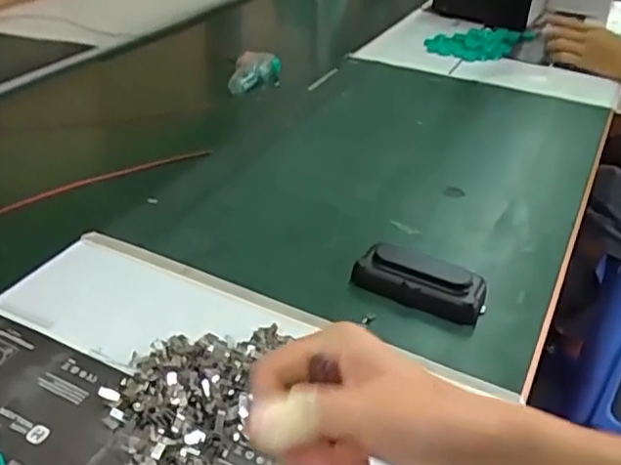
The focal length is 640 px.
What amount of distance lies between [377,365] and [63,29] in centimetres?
108.3

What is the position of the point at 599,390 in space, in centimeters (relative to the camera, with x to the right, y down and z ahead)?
(50.3, 27.5, 110.9)

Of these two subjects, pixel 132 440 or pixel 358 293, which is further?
pixel 358 293

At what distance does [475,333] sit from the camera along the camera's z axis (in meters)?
0.503

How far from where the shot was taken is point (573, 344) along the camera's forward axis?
3.808ft

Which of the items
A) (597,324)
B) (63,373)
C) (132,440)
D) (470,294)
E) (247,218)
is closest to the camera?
(132,440)

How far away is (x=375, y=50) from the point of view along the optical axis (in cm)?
101.4

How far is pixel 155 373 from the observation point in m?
0.442

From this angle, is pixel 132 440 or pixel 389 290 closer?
pixel 132 440

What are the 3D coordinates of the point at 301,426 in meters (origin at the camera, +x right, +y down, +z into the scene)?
(-0.004, 0.078, 0.256)

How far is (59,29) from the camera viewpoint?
3.817ft

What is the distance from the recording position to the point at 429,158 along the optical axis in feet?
2.407

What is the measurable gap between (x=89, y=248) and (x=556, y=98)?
2.199ft

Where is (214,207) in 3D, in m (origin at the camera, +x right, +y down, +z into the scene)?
(-0.092, -0.024, 0.616)

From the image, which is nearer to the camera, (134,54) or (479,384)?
(479,384)

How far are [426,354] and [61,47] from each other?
96.4cm

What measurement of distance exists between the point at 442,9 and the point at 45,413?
1067 mm

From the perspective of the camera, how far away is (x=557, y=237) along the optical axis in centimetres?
62.4

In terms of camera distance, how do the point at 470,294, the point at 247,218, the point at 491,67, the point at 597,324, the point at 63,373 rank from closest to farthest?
the point at 63,373 → the point at 470,294 → the point at 247,218 → the point at 491,67 → the point at 597,324

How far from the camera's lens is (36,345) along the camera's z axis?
47.5cm

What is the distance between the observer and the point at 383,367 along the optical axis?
286 mm

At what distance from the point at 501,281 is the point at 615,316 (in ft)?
2.154

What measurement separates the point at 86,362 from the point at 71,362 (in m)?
0.010
